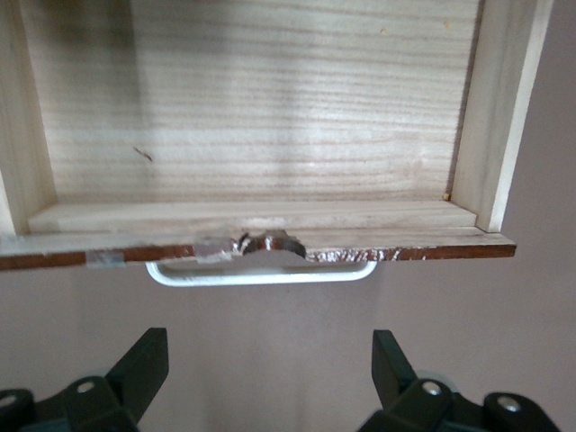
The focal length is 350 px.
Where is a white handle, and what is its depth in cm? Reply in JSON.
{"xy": [168, 276], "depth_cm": 23.9}
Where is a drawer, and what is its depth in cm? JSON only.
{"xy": [335, 130], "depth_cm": 25.8}
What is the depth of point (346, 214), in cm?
24.5
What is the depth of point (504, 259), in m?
0.44
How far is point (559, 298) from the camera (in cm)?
46.7
